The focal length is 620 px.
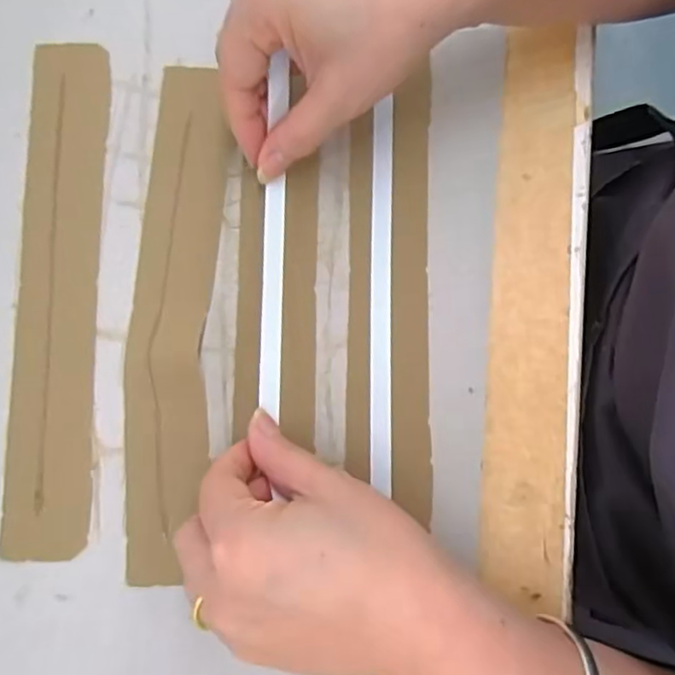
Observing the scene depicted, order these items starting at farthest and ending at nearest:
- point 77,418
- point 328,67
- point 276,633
point 77,418
point 328,67
point 276,633

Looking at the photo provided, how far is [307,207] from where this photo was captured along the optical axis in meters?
0.373

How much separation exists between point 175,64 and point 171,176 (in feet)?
0.206

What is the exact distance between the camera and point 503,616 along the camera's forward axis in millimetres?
215

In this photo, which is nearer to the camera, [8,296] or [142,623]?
[142,623]

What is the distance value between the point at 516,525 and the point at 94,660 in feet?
0.653

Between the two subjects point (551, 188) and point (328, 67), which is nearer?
point (328, 67)

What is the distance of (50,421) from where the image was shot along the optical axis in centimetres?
29.7

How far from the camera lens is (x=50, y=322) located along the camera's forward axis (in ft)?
1.014

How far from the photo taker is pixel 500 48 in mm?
331

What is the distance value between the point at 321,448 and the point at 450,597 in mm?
101

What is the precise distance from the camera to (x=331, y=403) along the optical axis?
0.978ft

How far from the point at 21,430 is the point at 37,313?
5.7cm

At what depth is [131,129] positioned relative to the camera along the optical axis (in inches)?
13.01

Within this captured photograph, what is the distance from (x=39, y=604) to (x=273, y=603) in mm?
137

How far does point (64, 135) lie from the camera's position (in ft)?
1.075

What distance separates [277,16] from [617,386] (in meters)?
0.217

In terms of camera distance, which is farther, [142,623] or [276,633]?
[142,623]

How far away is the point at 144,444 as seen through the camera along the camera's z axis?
0.969 ft

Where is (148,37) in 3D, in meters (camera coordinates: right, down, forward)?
(-0.100, -0.160, 0.343)

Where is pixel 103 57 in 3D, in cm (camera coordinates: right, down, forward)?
(-12.3, -14.8, 34.1)

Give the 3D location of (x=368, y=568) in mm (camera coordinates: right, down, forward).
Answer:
(11, 80, 212)

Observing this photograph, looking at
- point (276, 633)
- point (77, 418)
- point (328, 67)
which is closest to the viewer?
point (276, 633)
